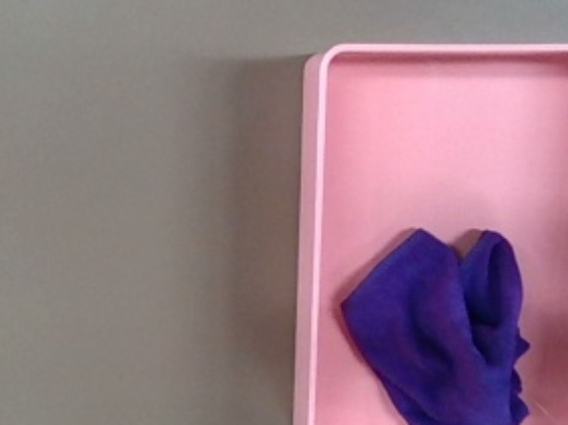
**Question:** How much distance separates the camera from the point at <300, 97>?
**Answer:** 0.567 m

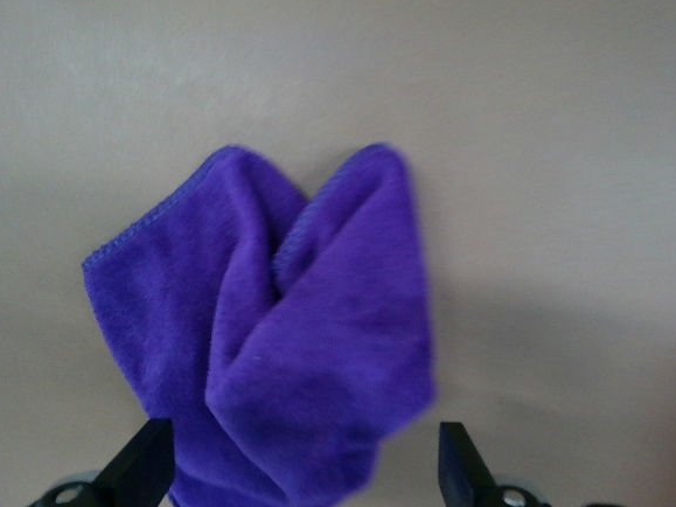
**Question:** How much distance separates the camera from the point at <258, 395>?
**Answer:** 0.172 m

